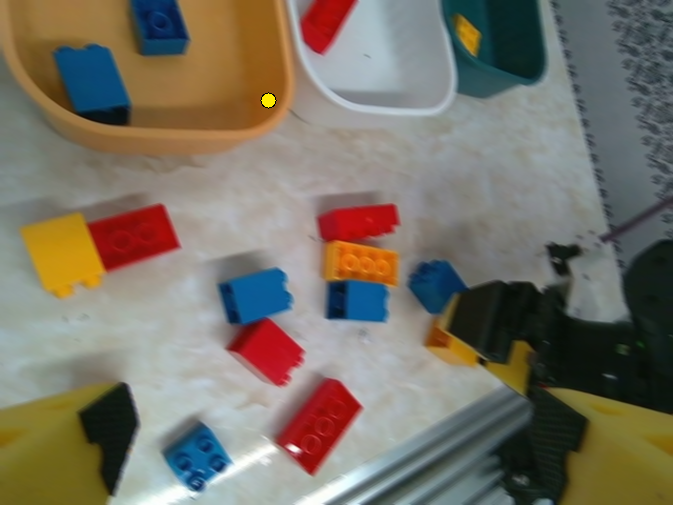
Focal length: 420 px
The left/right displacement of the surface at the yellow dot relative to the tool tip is 4.7 centimetres left.
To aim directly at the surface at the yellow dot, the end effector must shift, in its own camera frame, up.
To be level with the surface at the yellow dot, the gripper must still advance 25.0 centimetres.
